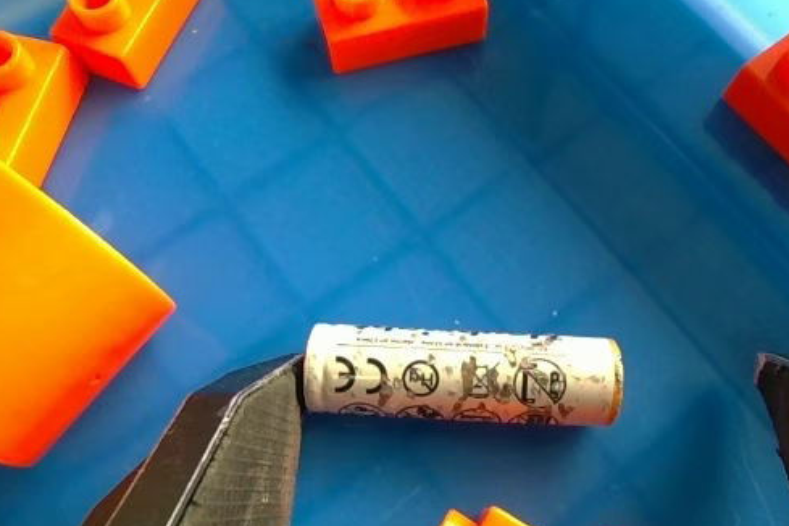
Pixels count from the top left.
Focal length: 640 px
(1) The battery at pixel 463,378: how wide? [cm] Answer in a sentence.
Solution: The battery at pixel 463,378 has a width of 1.4 cm.
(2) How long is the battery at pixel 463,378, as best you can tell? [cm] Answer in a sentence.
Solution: Taking its longest dimension, the battery at pixel 463,378 measures about 4.8 cm.
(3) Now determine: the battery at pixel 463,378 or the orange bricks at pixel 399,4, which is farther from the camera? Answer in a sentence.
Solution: When the battery at pixel 463,378 and the orange bricks at pixel 399,4 are compared by camera distance, the farther is the orange bricks.
